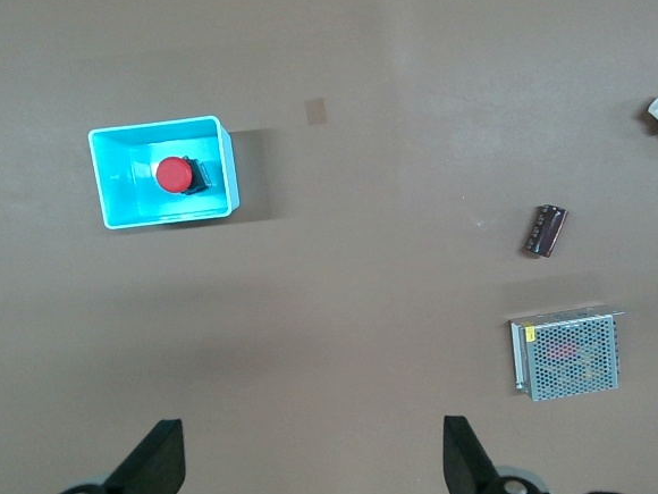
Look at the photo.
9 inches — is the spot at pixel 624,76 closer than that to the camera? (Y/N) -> N
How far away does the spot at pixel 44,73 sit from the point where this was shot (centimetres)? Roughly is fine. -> 55 centimetres
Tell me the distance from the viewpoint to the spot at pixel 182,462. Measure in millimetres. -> 149 millimetres
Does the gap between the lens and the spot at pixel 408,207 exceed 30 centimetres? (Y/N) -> Y
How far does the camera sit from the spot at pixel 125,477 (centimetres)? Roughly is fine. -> 11 centimetres
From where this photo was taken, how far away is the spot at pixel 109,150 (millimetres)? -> 509 millimetres
